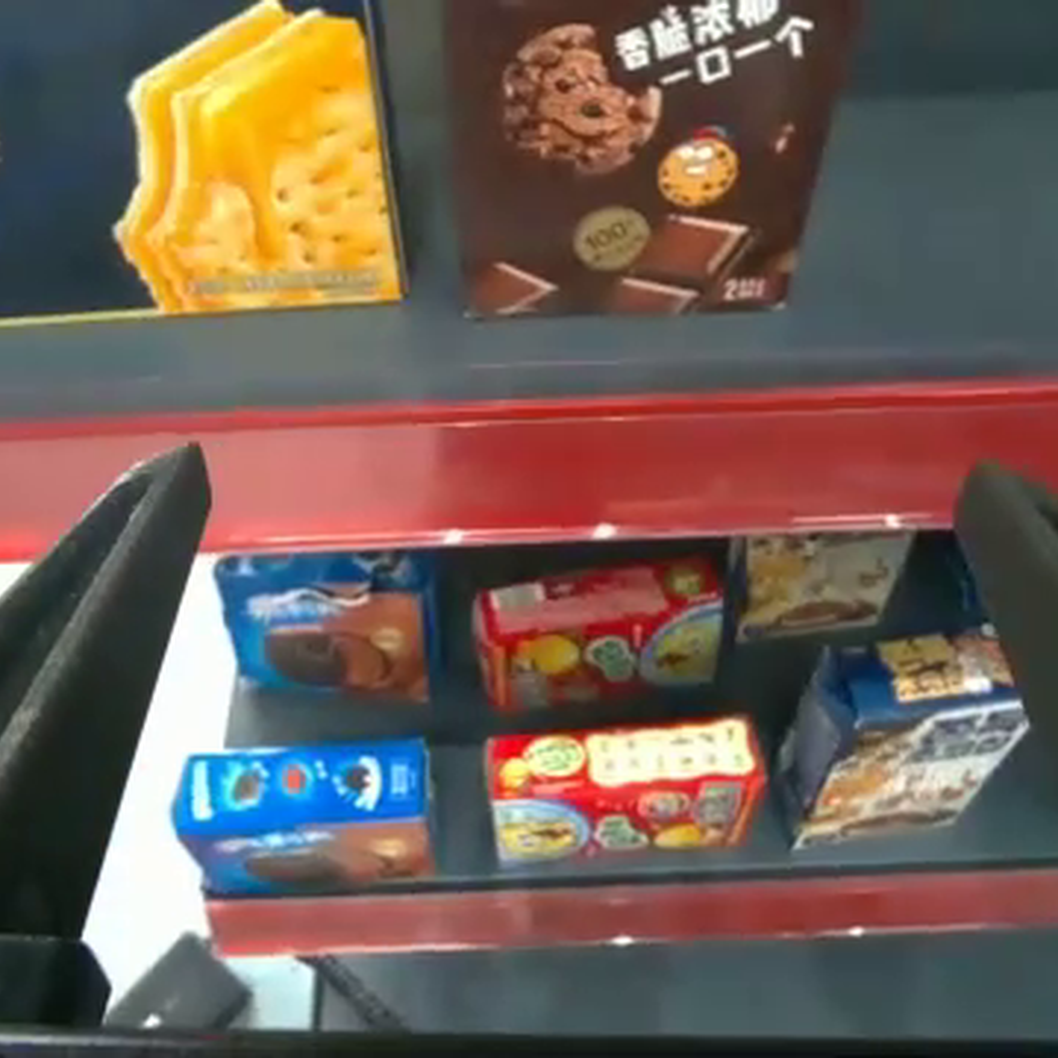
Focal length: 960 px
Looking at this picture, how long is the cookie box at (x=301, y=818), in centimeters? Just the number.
12.9
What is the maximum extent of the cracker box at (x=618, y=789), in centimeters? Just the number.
14.6
